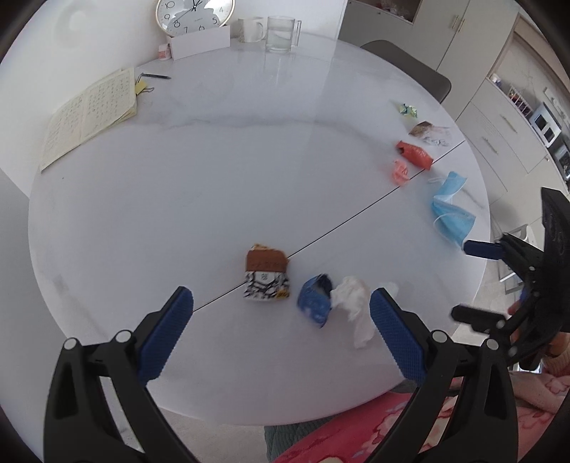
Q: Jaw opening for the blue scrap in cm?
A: 3.5 centimeters
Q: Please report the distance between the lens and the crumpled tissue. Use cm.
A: 19.4 centimeters
